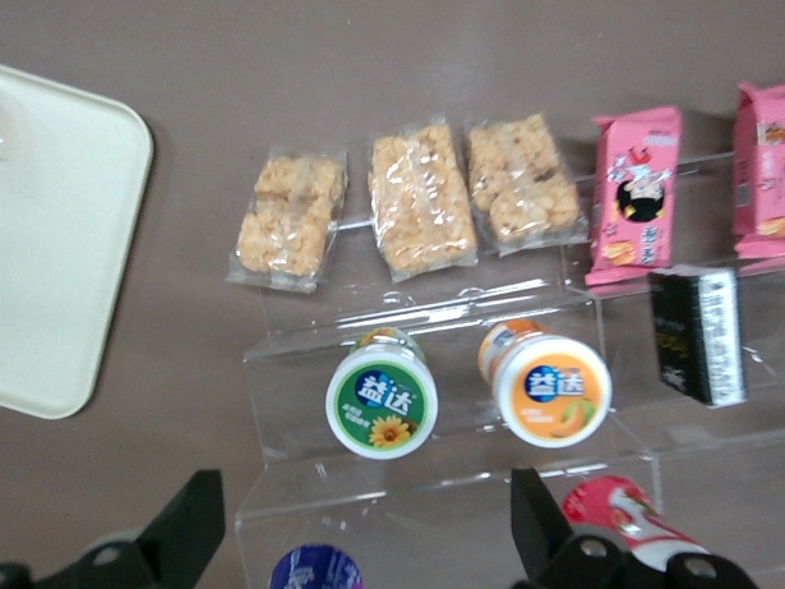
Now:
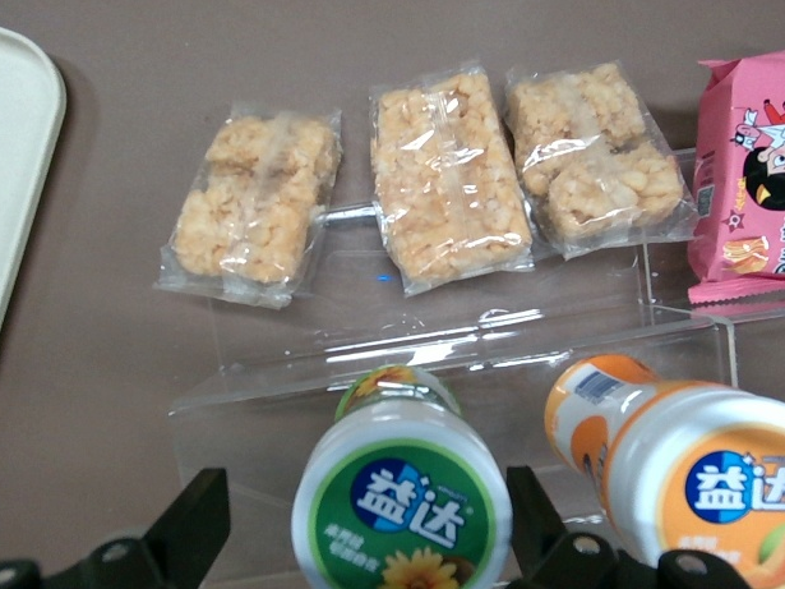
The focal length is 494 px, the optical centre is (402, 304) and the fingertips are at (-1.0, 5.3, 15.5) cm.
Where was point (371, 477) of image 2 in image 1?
[364, 380]
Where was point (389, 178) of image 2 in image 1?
[381, 201]
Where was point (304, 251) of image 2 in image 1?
[324, 253]
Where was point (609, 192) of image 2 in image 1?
[527, 211]
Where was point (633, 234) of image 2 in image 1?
[546, 239]
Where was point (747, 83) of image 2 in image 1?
[618, 138]
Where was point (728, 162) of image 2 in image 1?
[606, 191]
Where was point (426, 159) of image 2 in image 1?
[406, 187]
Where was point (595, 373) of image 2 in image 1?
[505, 331]
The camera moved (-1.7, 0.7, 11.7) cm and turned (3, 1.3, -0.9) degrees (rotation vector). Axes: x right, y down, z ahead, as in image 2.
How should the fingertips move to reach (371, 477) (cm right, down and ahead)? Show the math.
Match in image 1: (364, 380)
Lens distortion: small
Corrected for the turn = (364, 380) rotated by (-3, -1.3, 0.9) degrees = (351, 406)
Shift in y = 406 - 477 = -71 px
Pixels from centre = 406 - 304 = 102 px
Depth = (focal length * move down - pixels from centre * move ahead) / shift = (494 * 0.7 - 102 * 11.7) / (-71) = (345.8 - 1193.4) / (-71) = -847.6 / (-71) = 11.9 cm
Right of the camera = (x - centre x) * depth / focal length = (371 - 402) * 11.9 / 494 = -0.7 cm
Down from the camera = (y - centre y) * depth / focal length = (477 - 304) * 11.9 / 494 = 4.2 cm
Offset = (right, down, depth) - fingertips = (-0.7, 4.2, 11.9) - (-1.0, 5.3, 15.5) = (0.3, -1.1, -3.6) cm
Is that point where the fingertips would close? maybe
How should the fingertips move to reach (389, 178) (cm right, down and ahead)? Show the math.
Match in image 1: (381, 201)
Lens distortion: small
Corrected for the turn = (381, 201) rotated by (-3, -1.3, 0.9) degrees = (371, 227)
Shift in y = 227 - 178 = 49 px
Pixels from centre = 227 - 304 = -77 px
Depth = (focal length * move down - pixels from centre * move ahead) / shift = (494 * 0.7 - (-77) * 11.7) / 49 = (345.8 - (-900.9)) / 49 = 1246.7 / 49 = 25.4 cm
Right of the camera = (x - centre x) * depth / focal length = (389 - 402) * 25.4 / 494 = -0.7 cm
Down from the camera = (y - centre y) * depth / focal length = (178 - 304) * 25.4 / 494 = -6.5 cm
Offset = (right, down, depth) - fingertips = (-0.7, -6.5, 25.4) - (-1.0, 5.3, 15.5) = (0.3, -11.8, 9.9) cm
Is that point where the fingertips would close? no
